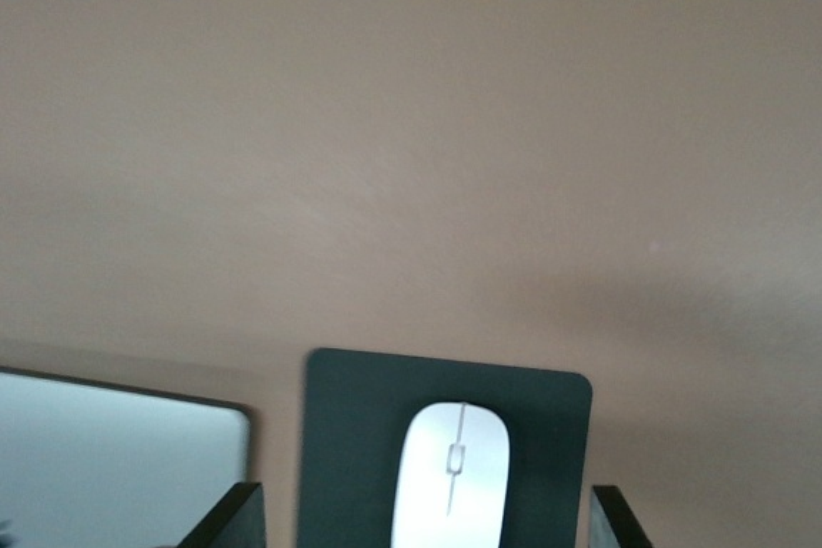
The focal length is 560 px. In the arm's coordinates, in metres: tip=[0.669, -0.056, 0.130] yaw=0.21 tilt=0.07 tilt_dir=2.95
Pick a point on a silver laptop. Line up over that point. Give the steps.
Silver laptop: pixel (112, 470)
Where the gripper would land: (458, 408)
Error right in the picture ≈ -0.203 m
Error up in the picture ≈ -0.039 m
Picture right, in the arm's axes = (cos(yaw), sin(yaw)) = (cos(0.21), sin(0.21)) = (0.978, 0.208)
Picture up, in the arm's axes = (-sin(yaw), cos(yaw)) = (-0.208, 0.978)
Move = error right · picture right + error up · picture up = -0.203 · (0.978, 0.208) + (-0.039) · (-0.208, 0.978) = (-0.190, -0.080) m
New position = tip + move = (0.669, -0.056) + (-0.190, -0.080) = (0.479, -0.136) m
Length of the move = √((-0.190)² + (-0.080)²) = 0.206 m
Lined up already (within 0.02 m)? 0.206 ≥ 0.02, so no
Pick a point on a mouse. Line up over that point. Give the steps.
Mouse: pixel (454, 460)
Where the gripper would land: (458, 408)
Error right in the picture ≈ -0.003 m
Error up in the picture ≈ -0.028 m
Picture right, in the arm's axes = (cos(yaw), sin(yaw)) = (cos(0.21), sin(0.21)) = (0.978, 0.208)
Picture up, in the arm's axes = (-sin(yaw), cos(yaw)) = (-0.208, 0.978)
Move = error right · picture right + error up · picture up = -0.003 · (0.978, 0.208) + (-0.028) · (-0.208, 0.978) = (0.003, -0.028) m
New position = tip + move = (0.669, -0.056) + (0.003, -0.028) = (0.672, -0.084) m
Length of the move = √(0.003² + (-0.028)²) = 0.028 m
Lined up already (within 0.02 m)? 0.028 ≥ 0.02, so no
